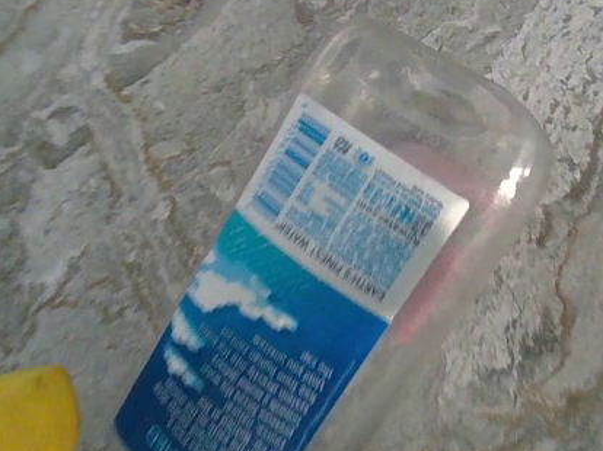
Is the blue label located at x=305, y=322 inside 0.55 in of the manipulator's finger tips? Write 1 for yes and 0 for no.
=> 0
